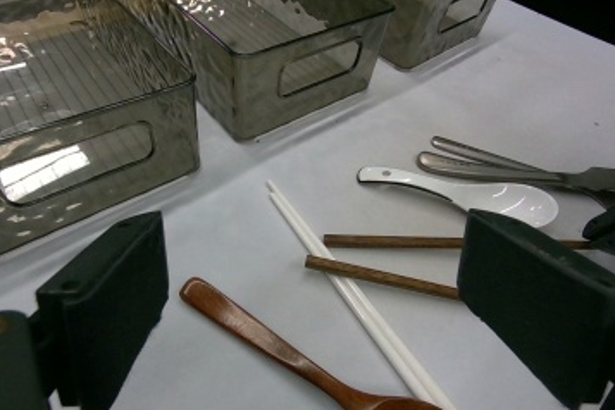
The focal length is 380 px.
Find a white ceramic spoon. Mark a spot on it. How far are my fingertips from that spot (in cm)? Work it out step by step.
Where the fingertips would meet: pixel (315, 228), depth ≈ 11.4 cm
White ceramic spoon: pixel (519, 200), depth ≈ 26.5 cm
Forward = object depth − fingertip depth = 26.5 − 11.4 = 15.1 cm
Right of the fingertips ≈ 15.8 cm
Down from the fingertips ≈ -1.0 cm
Distance = √(forward² + right² + down²) = √(15.1² + 15.8² + (-1.0)²) = 21.9 cm
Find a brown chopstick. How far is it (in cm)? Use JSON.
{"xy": [328, 266], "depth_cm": 22.8}
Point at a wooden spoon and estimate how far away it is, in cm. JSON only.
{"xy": [202, 295], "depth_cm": 21.2}
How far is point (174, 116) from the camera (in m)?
0.227
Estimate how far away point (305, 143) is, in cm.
30.4
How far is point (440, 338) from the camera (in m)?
0.213
